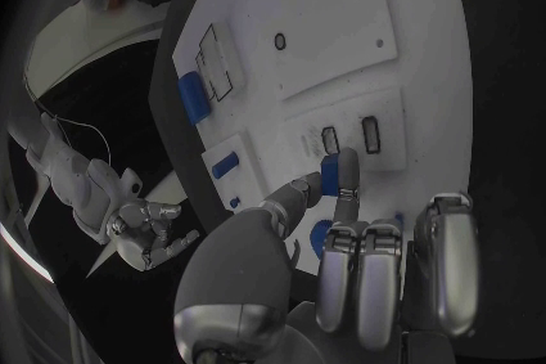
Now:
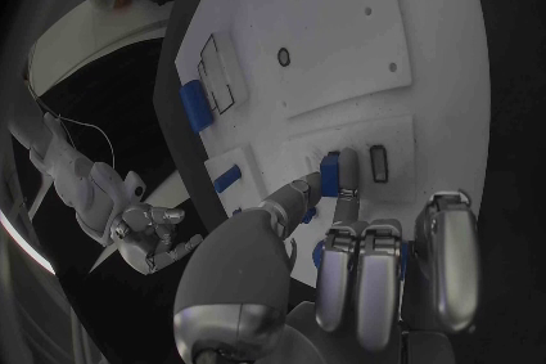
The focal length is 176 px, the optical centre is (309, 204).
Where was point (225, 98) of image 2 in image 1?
[223, 85]
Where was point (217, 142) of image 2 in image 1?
[214, 132]
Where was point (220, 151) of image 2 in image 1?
[217, 140]
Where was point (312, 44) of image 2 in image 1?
[306, 27]
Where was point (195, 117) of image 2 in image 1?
[193, 107]
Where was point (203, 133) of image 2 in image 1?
[200, 124]
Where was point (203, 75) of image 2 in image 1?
[202, 65]
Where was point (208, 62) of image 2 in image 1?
[207, 52]
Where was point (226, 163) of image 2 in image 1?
[224, 151]
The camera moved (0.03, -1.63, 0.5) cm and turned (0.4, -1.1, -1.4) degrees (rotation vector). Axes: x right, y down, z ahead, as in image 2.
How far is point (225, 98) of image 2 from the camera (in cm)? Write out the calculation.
In image 1: (223, 85)
Lens distortion: too large to triangulate
Estimated depth ≈ 16.7 cm
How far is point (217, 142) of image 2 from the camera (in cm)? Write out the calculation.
In image 1: (214, 132)
Lens distortion: too large to triangulate
Estimated depth ≈ 25.0 cm
